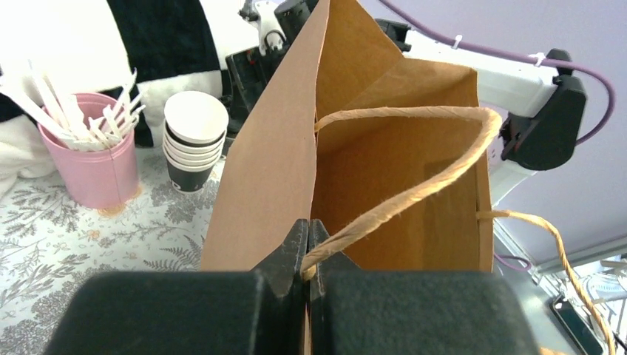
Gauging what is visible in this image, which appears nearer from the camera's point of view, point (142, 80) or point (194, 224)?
point (142, 80)

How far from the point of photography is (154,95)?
524 millimetres

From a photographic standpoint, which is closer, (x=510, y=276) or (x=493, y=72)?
(x=493, y=72)

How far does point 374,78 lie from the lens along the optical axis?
21.2cm

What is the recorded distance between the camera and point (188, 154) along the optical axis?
1.505 feet

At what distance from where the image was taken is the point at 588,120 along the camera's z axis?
0.659m

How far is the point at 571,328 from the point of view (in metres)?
0.777

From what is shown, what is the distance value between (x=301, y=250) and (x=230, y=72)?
418mm

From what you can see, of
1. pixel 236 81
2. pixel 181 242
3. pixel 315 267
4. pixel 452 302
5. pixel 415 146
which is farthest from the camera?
pixel 181 242

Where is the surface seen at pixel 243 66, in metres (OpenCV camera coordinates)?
(-0.103, -0.165, 0.456)

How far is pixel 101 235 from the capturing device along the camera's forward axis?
19.45 inches

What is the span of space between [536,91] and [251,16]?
0.383 metres

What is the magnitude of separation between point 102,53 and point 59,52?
50mm

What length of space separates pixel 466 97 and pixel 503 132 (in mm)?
321

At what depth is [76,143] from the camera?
37.4 cm

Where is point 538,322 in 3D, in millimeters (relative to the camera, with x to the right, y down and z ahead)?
(540, 341, 759)

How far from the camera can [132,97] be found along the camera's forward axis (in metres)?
0.503

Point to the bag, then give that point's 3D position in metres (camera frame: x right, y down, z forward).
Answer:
(400, 177), at (0.065, -0.002, 0.241)
